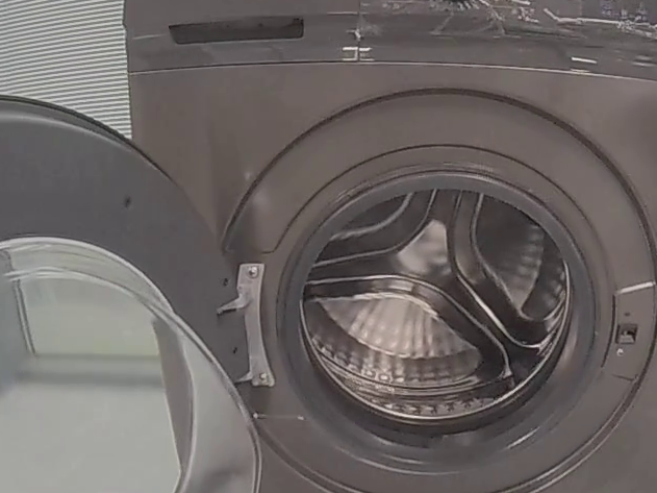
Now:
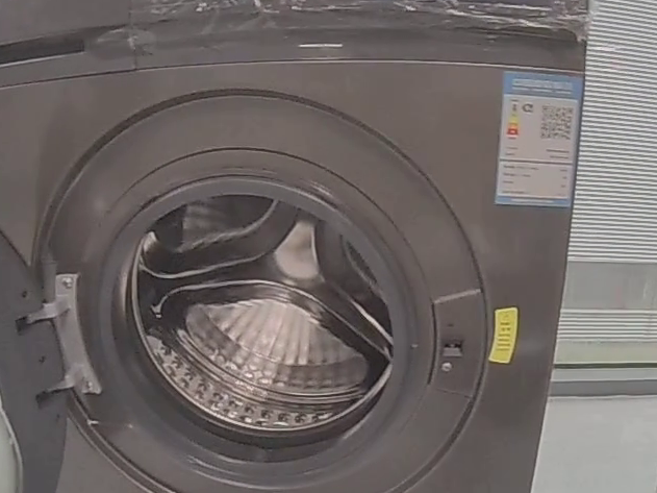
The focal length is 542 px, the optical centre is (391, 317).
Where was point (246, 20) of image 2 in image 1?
[478, 24]
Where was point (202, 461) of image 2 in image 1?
[373, 450]
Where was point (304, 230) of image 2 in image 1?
[437, 227]
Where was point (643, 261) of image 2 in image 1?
out of view
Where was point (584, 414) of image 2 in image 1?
hidden
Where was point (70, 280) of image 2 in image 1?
[255, 270]
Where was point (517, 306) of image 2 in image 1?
out of view
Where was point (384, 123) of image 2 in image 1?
[592, 130]
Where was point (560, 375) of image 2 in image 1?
hidden
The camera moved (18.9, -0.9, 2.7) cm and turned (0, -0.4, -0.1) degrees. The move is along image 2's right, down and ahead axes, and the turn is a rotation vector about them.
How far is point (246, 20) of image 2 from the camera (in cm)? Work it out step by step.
Match in image 1: (478, 24)
Lens distortion: too large to triangulate
Depth by eye ≈ 38.6 cm
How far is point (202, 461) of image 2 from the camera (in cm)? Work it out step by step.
Match in image 1: (373, 450)
Lens distortion: too large to triangulate
Depth by eye ≈ 55.7 cm
